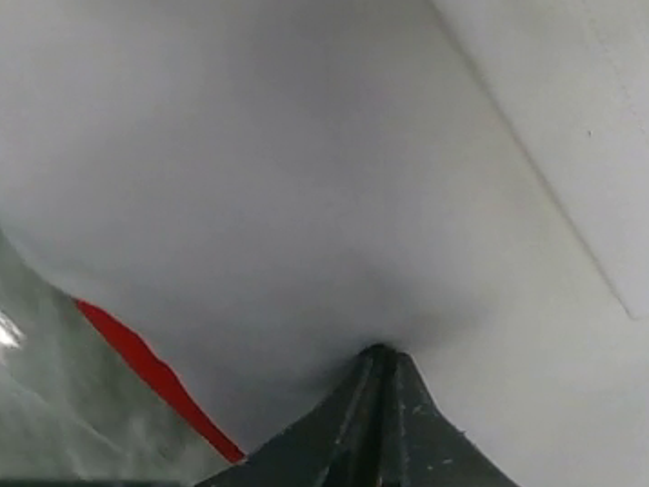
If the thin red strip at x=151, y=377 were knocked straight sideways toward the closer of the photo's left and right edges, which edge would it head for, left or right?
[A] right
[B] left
B

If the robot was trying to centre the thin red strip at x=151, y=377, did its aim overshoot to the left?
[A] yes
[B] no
B

